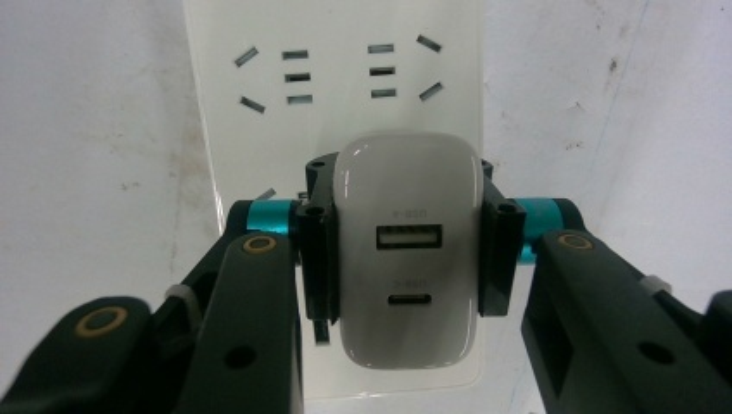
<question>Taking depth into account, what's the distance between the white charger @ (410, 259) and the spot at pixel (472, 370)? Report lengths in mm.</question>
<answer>The direct distance between the white charger @ (410, 259) and the spot at pixel (472, 370) works out to 73 mm.</answer>
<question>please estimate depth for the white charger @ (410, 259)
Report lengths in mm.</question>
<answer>The estimated depth of the white charger @ (410, 259) from the camera is 85 mm.</answer>
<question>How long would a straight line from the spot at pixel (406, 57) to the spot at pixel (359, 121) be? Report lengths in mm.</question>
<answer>The spot at pixel (359, 121) lies at a distance from the spot at pixel (406, 57) of about 23 mm.</answer>
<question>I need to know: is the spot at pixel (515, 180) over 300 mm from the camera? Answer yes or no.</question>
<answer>no</answer>
